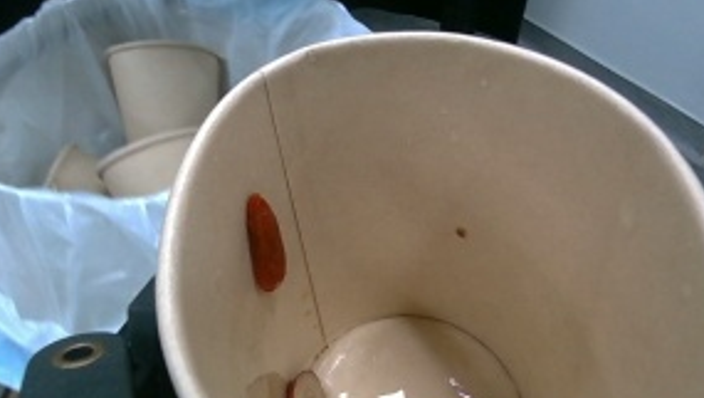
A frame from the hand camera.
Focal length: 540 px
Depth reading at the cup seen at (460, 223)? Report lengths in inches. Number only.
5.3

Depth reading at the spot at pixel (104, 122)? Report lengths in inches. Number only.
14.2

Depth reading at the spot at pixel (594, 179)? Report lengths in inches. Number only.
3.6

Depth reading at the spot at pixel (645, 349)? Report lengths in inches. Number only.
3.2

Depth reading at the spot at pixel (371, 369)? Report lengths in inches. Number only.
6.2

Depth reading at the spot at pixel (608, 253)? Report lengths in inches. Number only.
3.6

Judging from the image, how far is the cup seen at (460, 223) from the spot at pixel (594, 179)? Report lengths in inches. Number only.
1.8

